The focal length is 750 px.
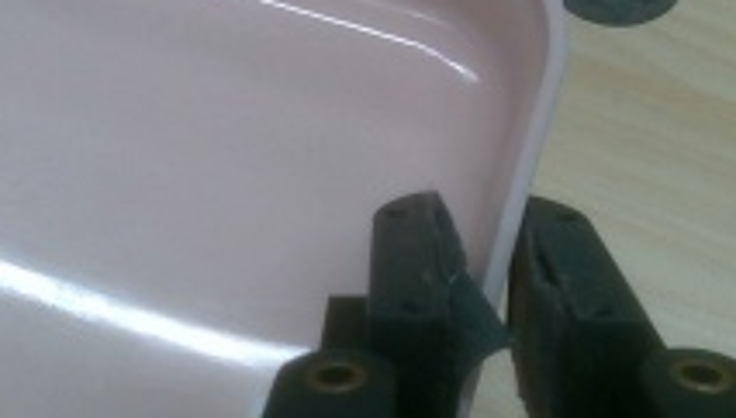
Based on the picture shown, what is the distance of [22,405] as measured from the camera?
0.154 m

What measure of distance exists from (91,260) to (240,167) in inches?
1.48

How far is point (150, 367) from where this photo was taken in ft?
0.509

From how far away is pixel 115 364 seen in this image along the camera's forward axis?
0.512 feet

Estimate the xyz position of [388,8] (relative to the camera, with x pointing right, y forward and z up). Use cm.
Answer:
(0.5, 16.3, 4.4)

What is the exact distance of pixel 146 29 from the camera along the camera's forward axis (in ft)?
0.568

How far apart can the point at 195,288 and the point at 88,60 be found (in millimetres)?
59

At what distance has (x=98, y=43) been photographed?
6.87 inches

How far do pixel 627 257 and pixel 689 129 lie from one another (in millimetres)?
44

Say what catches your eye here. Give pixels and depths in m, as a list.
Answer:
- open lid (101,136): 0.171 m

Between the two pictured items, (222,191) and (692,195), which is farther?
(692,195)

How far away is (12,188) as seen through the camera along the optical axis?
0.170m

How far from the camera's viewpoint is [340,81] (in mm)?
165

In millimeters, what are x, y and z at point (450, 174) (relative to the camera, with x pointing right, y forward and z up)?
(17, 155, 7)

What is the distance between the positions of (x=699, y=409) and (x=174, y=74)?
0.453ft

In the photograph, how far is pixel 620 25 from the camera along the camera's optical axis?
0.740 ft

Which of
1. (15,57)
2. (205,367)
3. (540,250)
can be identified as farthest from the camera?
(15,57)

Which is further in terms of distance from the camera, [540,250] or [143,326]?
[143,326]
